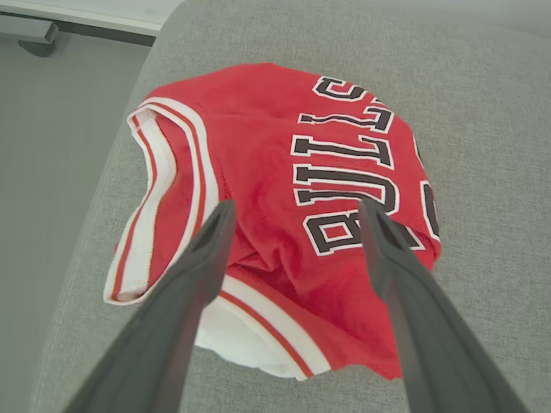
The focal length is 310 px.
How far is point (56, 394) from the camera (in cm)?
19.1
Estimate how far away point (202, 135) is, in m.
0.192
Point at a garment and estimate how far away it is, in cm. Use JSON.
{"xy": [268, 136], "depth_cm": 17.7}
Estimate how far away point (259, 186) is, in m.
0.173
